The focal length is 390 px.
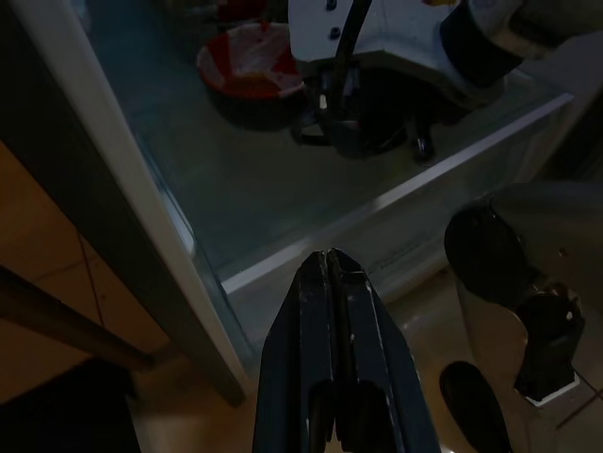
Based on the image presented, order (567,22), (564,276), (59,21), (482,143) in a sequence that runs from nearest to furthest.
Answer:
1. (59,21)
2. (567,22)
3. (564,276)
4. (482,143)

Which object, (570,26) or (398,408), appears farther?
(570,26)

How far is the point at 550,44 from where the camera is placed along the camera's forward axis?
188 mm

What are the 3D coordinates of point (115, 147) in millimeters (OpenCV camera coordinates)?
(-69, -28, 139)

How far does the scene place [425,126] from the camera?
0.760ft

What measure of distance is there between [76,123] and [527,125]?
1.183 feet

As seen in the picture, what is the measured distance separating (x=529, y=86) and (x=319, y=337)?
0.408m

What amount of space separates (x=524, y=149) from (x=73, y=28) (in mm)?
403

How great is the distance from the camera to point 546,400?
12.64 inches

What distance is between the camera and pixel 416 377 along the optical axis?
6.6 centimetres

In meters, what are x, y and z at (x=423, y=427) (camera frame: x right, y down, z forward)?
(0.019, 0.032, 0.061)

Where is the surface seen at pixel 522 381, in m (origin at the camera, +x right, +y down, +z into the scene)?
(0.184, 0.132, 0.321)

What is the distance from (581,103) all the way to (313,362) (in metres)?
0.409

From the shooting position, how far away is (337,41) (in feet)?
0.671

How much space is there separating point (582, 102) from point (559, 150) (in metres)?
0.073

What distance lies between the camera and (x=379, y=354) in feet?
0.226

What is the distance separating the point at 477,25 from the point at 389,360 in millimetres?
191

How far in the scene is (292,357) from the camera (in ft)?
0.233

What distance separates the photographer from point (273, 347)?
0.234ft

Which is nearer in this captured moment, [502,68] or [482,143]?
[502,68]

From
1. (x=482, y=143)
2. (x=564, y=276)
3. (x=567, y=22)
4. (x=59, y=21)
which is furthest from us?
(x=482, y=143)

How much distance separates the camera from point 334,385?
0.227 feet

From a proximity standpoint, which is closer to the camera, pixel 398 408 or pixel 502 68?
pixel 398 408
